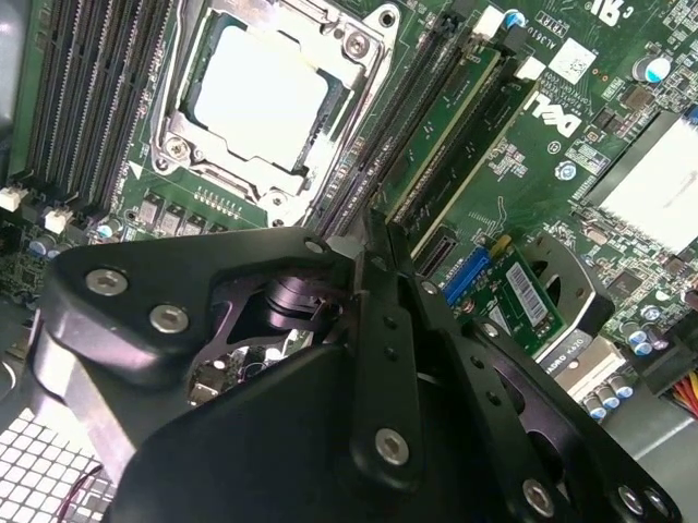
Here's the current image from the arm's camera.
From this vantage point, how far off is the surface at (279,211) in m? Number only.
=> 0.192
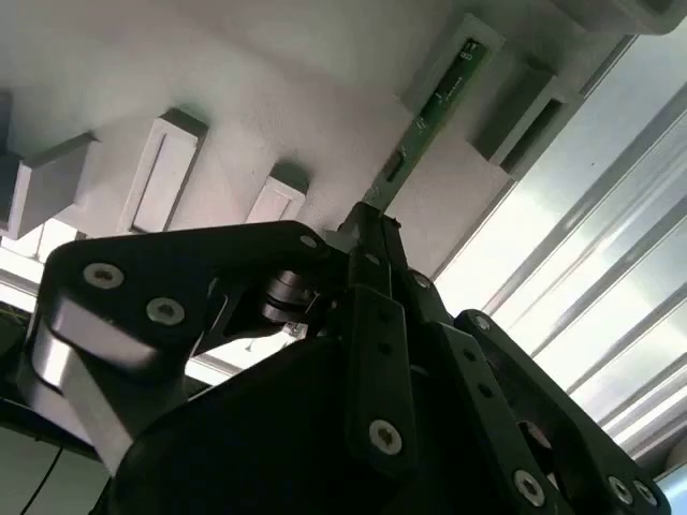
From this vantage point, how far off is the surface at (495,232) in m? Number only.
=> 0.200
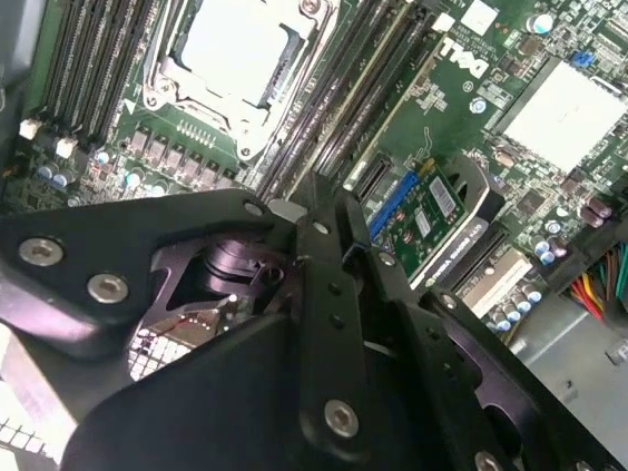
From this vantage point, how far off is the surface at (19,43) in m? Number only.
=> 0.213
